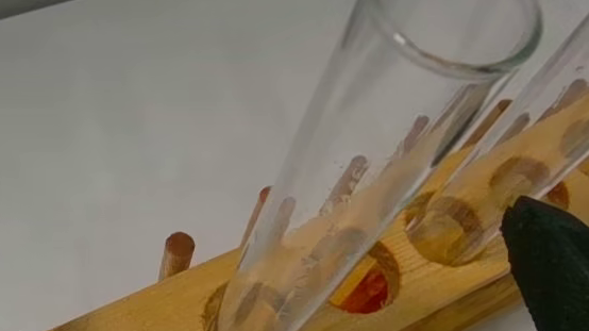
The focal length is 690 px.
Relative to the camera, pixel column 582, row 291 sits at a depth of 108 mm.
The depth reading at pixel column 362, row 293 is 170 mm.
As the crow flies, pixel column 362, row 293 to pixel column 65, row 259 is 129 mm.
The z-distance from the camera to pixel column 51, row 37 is 309 mm.
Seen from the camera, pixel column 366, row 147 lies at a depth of 93 mm.
